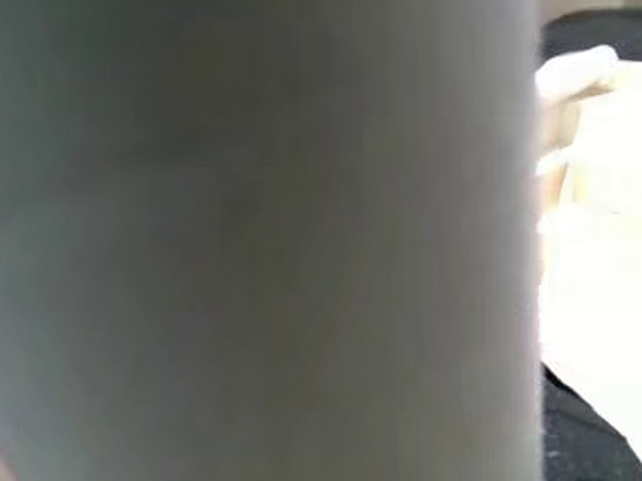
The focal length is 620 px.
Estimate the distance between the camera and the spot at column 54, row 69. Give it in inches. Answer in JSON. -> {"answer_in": 1.5}
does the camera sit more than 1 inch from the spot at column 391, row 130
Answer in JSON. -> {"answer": true}
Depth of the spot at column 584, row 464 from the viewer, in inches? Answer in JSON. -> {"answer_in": 2.7}
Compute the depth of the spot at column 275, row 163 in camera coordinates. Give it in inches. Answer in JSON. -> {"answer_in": 1.7}
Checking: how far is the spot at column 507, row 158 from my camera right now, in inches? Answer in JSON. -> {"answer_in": 2.0}
